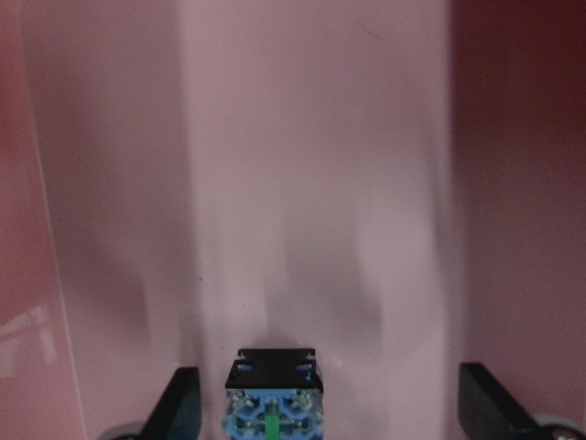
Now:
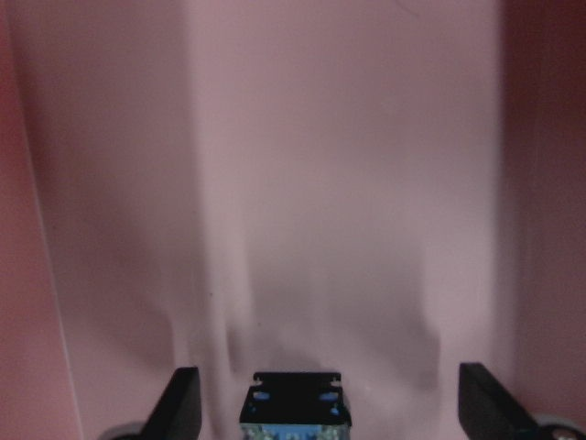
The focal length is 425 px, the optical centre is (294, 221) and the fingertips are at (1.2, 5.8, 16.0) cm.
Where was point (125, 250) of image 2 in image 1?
[124, 240]
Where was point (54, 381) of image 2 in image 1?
[57, 359]
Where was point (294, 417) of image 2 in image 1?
[273, 383]
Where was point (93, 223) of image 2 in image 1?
[95, 215]
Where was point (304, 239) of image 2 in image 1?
[282, 230]
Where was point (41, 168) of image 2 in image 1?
[49, 166]
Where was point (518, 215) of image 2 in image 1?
[467, 213]
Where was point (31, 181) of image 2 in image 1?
[40, 178]
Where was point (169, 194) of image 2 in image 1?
[164, 190]
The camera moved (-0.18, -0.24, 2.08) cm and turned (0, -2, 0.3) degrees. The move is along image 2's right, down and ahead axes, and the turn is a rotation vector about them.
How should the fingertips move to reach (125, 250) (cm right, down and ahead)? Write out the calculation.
In image 1: (124, 240)
Lens distortion: small
Corrected for the turn = (124, 240) rotated by (0, 2, -0.3) degrees = (141, 241)
Parallax in x = 141 - 125 = 16 px
Pixels from centre = 141 - 294 = -153 px
Depth = (focal length * move right - pixels from centre * move ahead) / parallax = (425 * (-0.18) - (-153) * 2.08) / 16 = (-76.5 - (-318.24)) / 16 = 241.74 / 16 = 15.1 cm
Right of the camera = (x - centre x) * depth / focal length = (125 - 294) * 15.1 / 425 = -6.0 cm
Down from the camera = (y - centre y) * depth / focal length = (250 - 221) * 15.1 / 425 = 1.0 cm
From the fingertips = (right, down, depth) - fingertips = (-6.0, 1.0, 15.1) - (1.2, 5.8, 16.0) = (-7.2, -4.8, -0.9) cm
Between the fingers? no
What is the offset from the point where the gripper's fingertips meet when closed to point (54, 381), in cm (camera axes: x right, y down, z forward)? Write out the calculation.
In image 1: (57, 359)
Lens distortion: small
Corrected for the turn = (57, 359) rotated by (0, 2, -0.3) degrees = (77, 358)
Parallax in x = 77 - 54 = 23 px
Pixels from centre = 77 - 294 = -217 px
Depth = (focal length * move right - pixels from centre * move ahead) / parallax = (425 * (-0.18) - (-217) * 2.08) / 23 = (-76.5 - (-451.36)) / 23 = 374.86 / 23 = 16.3 cm
Right of the camera = (x - centre x) * depth / focal length = (54 - 294) * 16.3 / 425 = -9.2 cm
Down from the camera = (y - centre y) * depth / focal length = (381 - 221) * 16.3 / 425 = 6.1 cm
From the fingertips = (right, down, depth) - fingertips = (-9.2, 6.1, 16.3) - (1.2, 5.8, 16.0) = (-10.4, 0.3, 0.3) cm
Between the fingers? no
